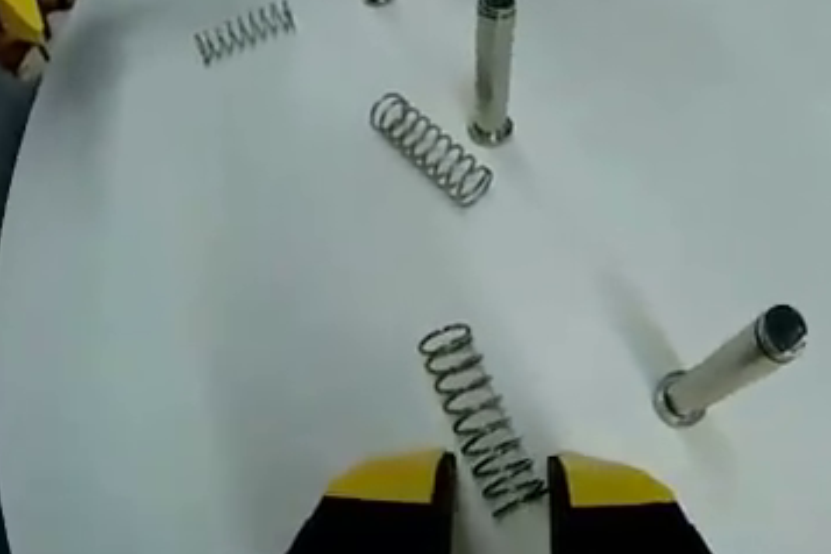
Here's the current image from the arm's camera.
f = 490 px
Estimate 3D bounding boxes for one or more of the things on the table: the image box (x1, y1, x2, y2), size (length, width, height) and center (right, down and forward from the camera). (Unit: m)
- silver metal cylinder: [654, 305, 808, 428], [0.015, 0.012, 0.058], [0.072, 0.026, 0.102] m

